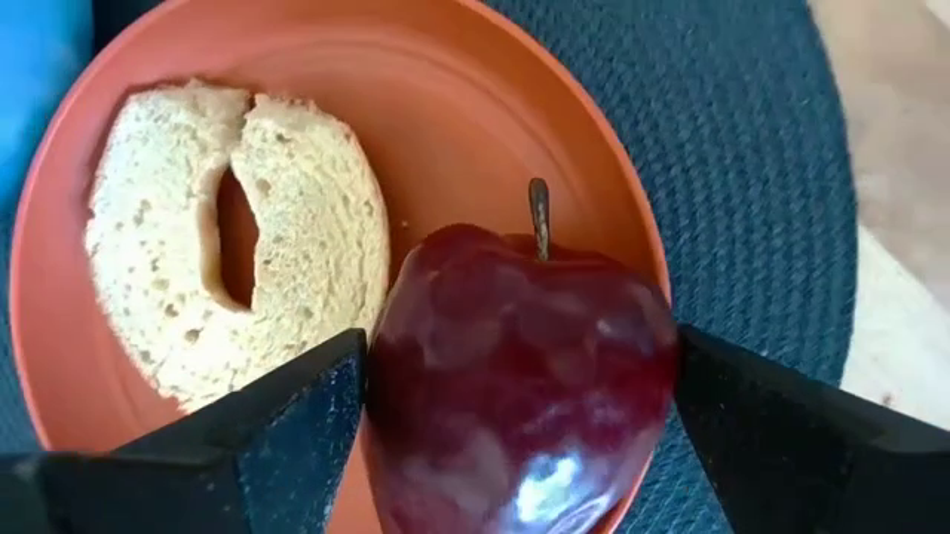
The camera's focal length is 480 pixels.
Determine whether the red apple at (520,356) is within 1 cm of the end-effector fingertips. nope
